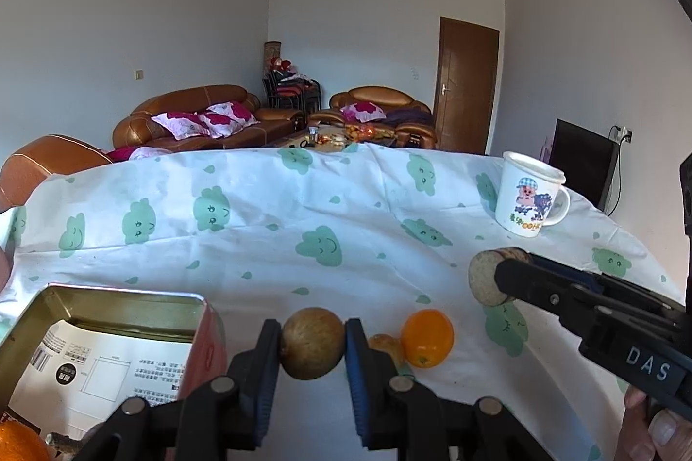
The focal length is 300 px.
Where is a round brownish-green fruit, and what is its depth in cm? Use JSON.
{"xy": [313, 334], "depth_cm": 10.5}
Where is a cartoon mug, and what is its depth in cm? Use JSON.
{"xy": [529, 191], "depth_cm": 29.8}
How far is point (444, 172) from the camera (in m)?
0.39
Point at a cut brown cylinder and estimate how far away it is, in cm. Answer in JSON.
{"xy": [486, 292], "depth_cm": 14.5}
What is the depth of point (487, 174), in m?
0.41
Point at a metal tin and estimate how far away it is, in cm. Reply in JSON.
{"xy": [125, 312], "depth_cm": 17.3}
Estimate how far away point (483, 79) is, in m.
3.18
